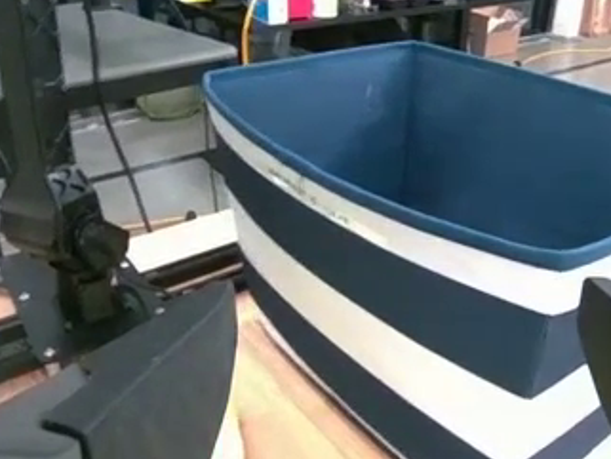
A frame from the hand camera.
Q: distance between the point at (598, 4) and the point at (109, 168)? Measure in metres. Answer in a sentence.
From the point at (598, 4) to the point at (109, 168) it is 4.316 m.
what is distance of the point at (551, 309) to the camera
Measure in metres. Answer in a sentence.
From where the picture was taken, the point at (551, 309) is about 0.302 m away.
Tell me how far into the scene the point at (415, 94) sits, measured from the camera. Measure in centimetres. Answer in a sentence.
The point at (415, 94) appears at a camera distance of 69.0 cm.
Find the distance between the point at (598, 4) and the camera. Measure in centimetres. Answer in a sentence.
Relative to the camera, the point at (598, 4) sits at a depth of 503.2 cm.
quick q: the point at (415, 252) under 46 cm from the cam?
Yes.
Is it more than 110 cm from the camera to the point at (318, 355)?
No.
